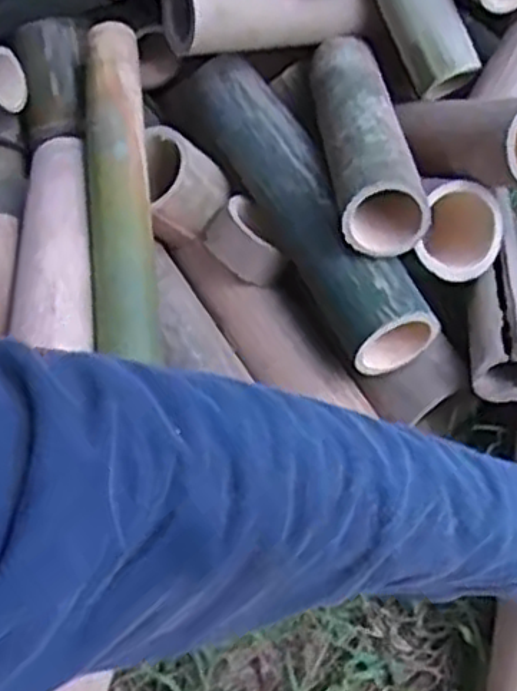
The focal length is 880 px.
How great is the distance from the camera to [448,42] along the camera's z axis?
24.94 inches

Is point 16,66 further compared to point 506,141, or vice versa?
point 16,66

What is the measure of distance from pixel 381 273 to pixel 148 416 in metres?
0.315

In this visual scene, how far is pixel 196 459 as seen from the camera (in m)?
0.283

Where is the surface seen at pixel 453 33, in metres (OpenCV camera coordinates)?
(0.139, -0.222, 0.633)

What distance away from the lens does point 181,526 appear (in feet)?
0.917

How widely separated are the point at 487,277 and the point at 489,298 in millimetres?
20

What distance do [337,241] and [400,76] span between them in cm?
17.1

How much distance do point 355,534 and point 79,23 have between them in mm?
486

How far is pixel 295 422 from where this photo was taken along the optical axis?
0.316 meters

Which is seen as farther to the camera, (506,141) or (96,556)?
(506,141)

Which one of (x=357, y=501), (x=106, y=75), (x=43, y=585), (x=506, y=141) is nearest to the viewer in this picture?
(x=43, y=585)

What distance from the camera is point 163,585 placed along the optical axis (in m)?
0.281

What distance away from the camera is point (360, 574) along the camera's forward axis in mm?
340

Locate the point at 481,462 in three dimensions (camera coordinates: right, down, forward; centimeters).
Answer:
(9.9, 5.2, 38.7)

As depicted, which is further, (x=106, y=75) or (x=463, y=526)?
(x=106, y=75)

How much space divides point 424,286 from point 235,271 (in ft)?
0.457

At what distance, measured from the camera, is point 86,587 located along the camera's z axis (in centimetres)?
25.6

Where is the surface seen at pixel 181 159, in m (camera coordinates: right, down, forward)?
(-0.054, -0.129, 0.625)

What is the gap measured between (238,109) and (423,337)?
0.742 ft

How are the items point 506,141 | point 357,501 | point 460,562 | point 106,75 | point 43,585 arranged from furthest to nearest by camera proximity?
point 106,75 → point 506,141 → point 460,562 → point 357,501 → point 43,585

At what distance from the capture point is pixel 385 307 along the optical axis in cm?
54.8

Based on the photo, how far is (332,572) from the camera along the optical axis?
1.102ft
